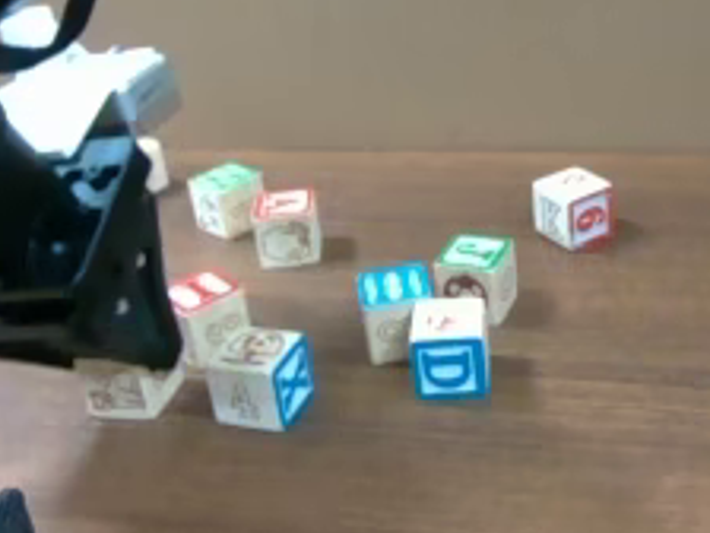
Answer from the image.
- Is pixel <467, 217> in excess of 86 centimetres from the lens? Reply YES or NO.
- NO
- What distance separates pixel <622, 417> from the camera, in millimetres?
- about 394 millimetres
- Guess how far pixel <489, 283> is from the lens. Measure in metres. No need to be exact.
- about 0.45 metres
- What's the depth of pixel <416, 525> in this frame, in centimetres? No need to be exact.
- about 36 centimetres
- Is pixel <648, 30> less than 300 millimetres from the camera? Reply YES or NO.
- NO
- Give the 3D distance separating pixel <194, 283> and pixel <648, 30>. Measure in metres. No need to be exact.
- about 0.30 metres
